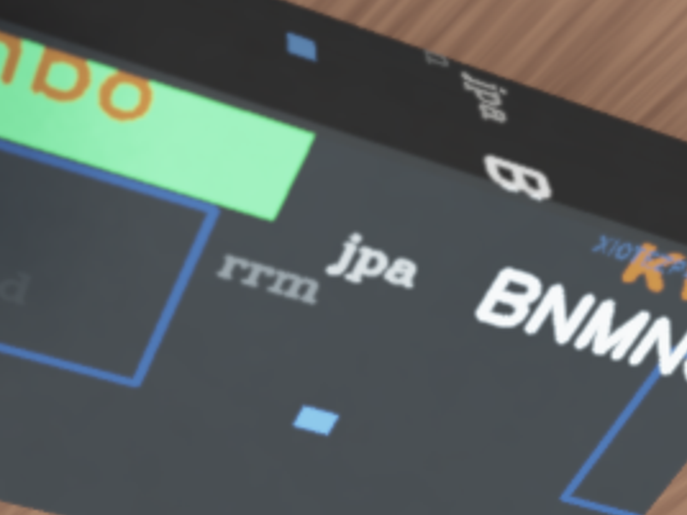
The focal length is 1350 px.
How far is it from the box at column 216, row 262 over to the point at column 19, row 277? -> 0.8 inches.
What's the range from the camera to the box at column 216, row 262? -> 5.2 inches.
Can you tell how far the point at column 19, row 277 is from the camera? -> 5.2 inches.
Depth estimate for the point at column 247, row 121, please. -> 4.8 inches.
If I drew a straight line from the point at column 560, row 142 to the point at column 247, row 121, how long would it be? -> 1.5 inches.
For this image, determine the depth of the point at column 560, row 142. -> 5.6 inches.
How far from the camera would you say the point at column 288, row 3 is? -> 5.6 inches.
